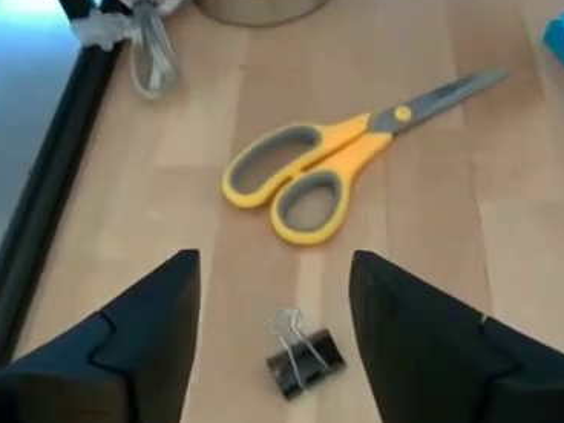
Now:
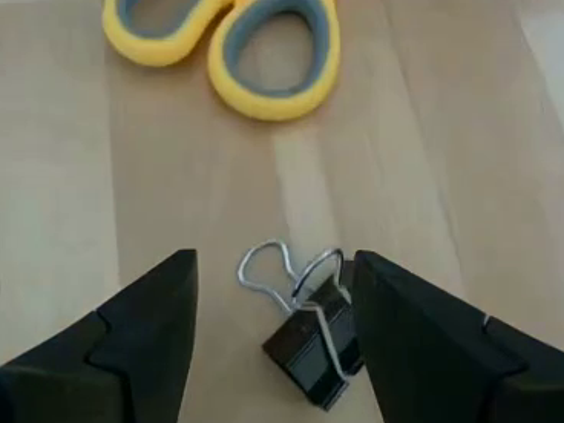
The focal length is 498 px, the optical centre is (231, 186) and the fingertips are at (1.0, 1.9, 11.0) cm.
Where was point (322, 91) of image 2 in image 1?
[329, 231]
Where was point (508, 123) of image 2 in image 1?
[448, 263]
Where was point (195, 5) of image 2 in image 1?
[270, 177]
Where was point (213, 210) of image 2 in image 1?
[256, 295]
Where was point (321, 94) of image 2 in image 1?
[329, 232]
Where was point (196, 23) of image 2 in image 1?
[269, 187]
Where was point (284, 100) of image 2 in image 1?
[306, 234]
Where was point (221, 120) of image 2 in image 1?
[273, 241]
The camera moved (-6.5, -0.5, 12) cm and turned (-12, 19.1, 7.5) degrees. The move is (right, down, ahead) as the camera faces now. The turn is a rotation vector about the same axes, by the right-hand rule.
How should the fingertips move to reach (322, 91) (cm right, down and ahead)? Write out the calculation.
In image 1: (329, 231)
Lens distortion: small
Without the rotation = (329, 231) rotated by (12, -19.1, -7.5) degrees = (159, 124)
Shift in x = 159 − 322 = -163 px
Pixels from centre = 159 − 231 = -72 px
Depth = (focal length × move right − pixels from centre × move ahead) / shift = (498 × (-6.5) − (-72) × 12) / (-163) = (-3237 − (-864)) / (-163) = -2373 / (-163) = 14.6 cm
Right of the camera = (x − centre x) × depth / focal length = (322 − 231) × 14.6 / 498 = 2.7 cm
Down from the camera = (y − centre y) × depth / focal length = (91 − 186) × 14.6 / 498 = -2.8 cm
Offset = (right, down, depth) − fingertips = (2.7, -2.8, 14.6) − (1.0, 1.9, 11.0) = (1.7, -4.7, 3.6) cm
Between the fingers? no
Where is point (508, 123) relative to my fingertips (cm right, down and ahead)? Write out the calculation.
In image 1: (448, 263)
Lens distortion: small
Without the rotation = (448, 263) rotated by (12, -19.1, -7.5) degrees = (270, 139)
Shift in x = 270 − 508 = -238 px
Pixels from centre = 270 − 231 = 39 px
Depth = (focal length × move right − pixels from centre × move ahead) / shift = (498 × (-6.5) − 39 × 12) / (-238) = (-3237 − 468) / (-238) = -3705 / (-238) = 15.6 cm
Right of the camera = (x − centre x) × depth / focal length = (508 − 231) × 15.6 / 498 = 8.7 cm
Down from the camera = (y − centre y) × depth / focal length = (123 − 186) × 15.6 / 498 = -2.0 cm
Offset = (right, down, depth) − fingertips = (8.7, -2.0, 15.6) − (1.0, 1.9, 11.0) = (7.7, -3.9, 4.6) cm
Between the fingers? no
